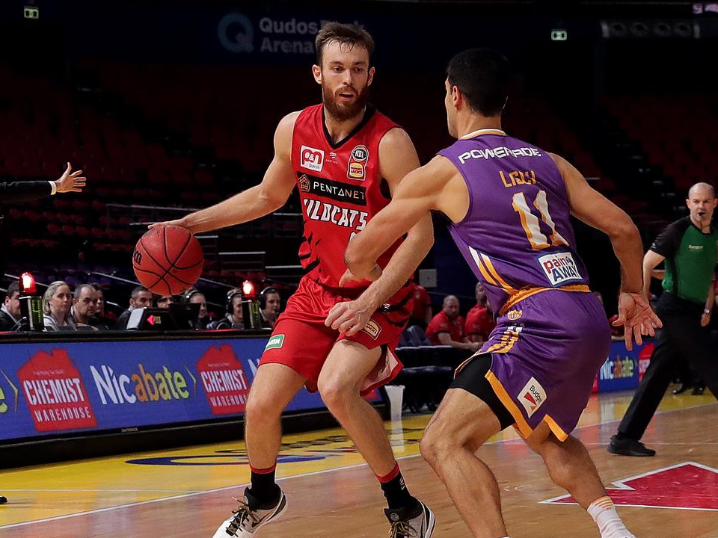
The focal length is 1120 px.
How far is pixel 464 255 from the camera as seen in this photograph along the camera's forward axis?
4197 millimetres

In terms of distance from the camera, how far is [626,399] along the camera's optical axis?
16084mm

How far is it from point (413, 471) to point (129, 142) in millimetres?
17969

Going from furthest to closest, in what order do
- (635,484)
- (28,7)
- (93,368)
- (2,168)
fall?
(28,7) > (2,168) > (93,368) > (635,484)

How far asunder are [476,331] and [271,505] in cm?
1055

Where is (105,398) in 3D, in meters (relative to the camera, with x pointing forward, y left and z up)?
(9.60, 2.18, -1.12)

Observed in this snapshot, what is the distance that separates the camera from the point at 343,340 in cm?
480

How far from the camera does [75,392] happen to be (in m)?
9.31

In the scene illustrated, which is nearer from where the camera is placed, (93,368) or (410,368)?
(93,368)

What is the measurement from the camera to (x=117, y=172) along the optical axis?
75.6 feet

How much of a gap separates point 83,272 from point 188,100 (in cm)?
1135

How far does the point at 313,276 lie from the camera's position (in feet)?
16.4

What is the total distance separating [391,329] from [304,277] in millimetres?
468

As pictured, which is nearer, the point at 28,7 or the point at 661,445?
the point at 661,445

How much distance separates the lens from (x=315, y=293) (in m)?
4.95

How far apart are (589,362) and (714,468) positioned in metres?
4.39

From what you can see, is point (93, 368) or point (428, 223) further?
point (93, 368)

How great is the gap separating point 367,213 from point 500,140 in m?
0.94

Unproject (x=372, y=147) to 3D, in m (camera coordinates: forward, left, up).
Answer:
(4.86, -0.06, 0.53)

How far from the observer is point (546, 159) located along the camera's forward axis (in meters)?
4.08

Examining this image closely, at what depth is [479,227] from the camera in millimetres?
3981

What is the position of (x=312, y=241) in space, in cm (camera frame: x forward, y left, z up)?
(499, 21, 12)

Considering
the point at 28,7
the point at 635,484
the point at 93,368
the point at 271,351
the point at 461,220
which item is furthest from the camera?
the point at 28,7
